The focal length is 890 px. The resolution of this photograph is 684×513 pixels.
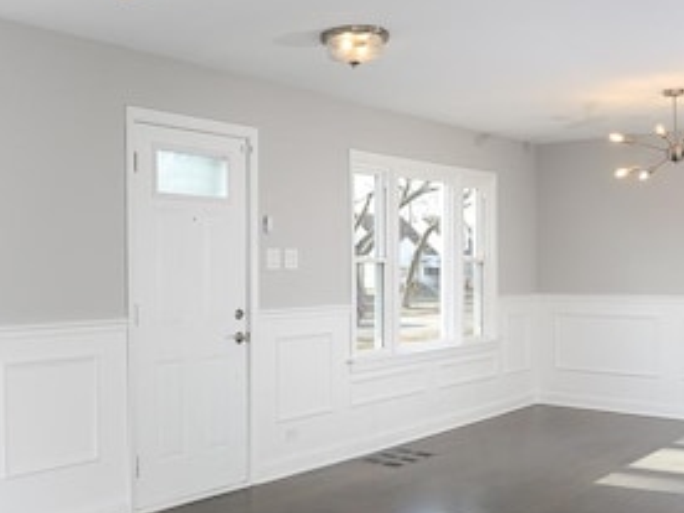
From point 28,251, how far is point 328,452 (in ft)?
9.48

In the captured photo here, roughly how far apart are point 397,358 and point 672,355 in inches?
113

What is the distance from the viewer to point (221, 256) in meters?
5.44

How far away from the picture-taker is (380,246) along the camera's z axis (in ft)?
23.1

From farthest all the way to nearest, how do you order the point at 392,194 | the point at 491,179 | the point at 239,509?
1. the point at 491,179
2. the point at 392,194
3. the point at 239,509

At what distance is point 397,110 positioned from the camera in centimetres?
698

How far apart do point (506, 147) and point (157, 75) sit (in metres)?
4.50

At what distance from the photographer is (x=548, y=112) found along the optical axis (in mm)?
7211

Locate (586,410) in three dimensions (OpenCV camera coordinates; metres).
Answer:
(2.19, 1.42, 8.78)

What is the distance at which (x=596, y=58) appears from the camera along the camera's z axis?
5416 millimetres

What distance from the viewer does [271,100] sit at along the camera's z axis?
5.83m

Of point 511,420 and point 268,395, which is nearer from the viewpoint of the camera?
point 268,395

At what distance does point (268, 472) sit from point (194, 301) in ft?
4.28

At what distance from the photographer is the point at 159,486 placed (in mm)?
4953

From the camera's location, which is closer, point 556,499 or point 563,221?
point 556,499

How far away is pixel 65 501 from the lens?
4362 millimetres

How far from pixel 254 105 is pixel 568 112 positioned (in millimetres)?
2724

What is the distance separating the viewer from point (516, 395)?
8838mm

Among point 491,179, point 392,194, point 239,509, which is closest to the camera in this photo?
point 239,509

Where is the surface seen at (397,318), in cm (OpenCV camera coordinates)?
(41, 49, 719)

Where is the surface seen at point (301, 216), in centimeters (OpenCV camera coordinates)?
(-29, -27, 610)

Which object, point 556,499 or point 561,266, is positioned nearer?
point 556,499

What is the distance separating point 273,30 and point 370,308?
2.89 m
